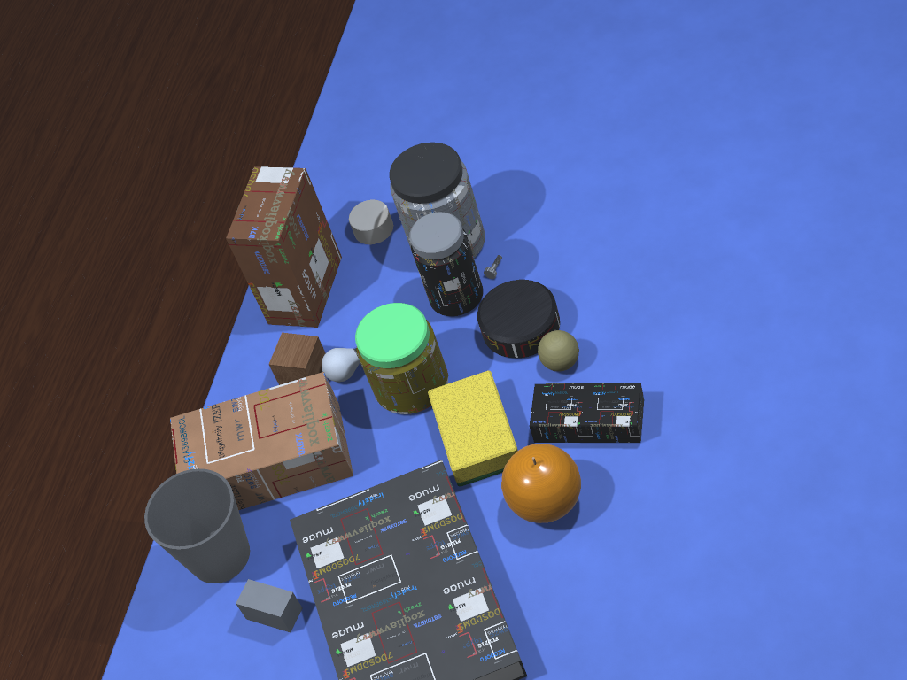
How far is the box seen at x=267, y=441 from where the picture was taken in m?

It's roughly 1.58 metres from the lens.

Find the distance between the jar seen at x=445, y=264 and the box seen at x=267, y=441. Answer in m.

About 0.26 metres, straight-line.

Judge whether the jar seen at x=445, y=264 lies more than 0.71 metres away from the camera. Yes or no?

yes

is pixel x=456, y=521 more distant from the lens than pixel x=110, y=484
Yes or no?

no

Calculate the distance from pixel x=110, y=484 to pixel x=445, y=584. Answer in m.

My estimate is 1.27 metres.

